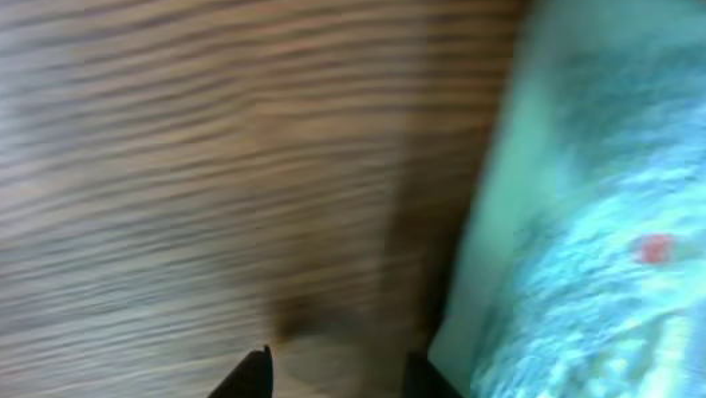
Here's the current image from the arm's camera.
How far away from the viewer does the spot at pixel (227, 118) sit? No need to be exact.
8 centimetres.
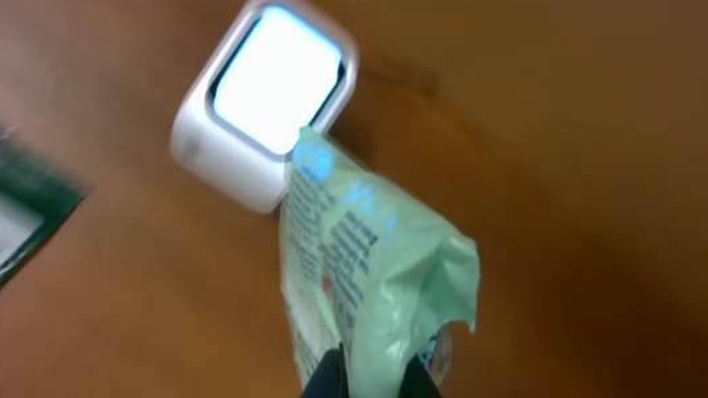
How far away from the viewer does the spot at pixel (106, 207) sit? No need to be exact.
32 centimetres.
